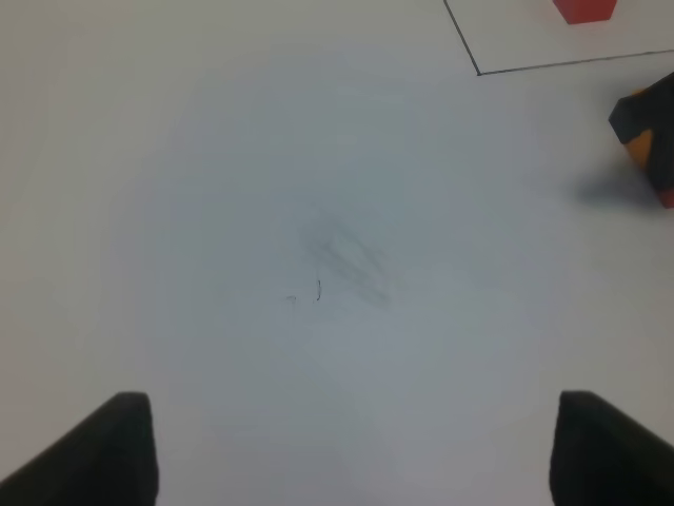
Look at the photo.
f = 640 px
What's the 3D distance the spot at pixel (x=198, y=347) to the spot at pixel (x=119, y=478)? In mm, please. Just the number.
287
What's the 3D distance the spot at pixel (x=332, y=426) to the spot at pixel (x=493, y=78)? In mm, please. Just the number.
318
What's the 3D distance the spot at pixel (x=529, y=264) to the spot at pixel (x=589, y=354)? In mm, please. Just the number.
70
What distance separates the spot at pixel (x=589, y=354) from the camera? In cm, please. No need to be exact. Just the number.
39
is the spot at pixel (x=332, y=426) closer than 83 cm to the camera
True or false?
True
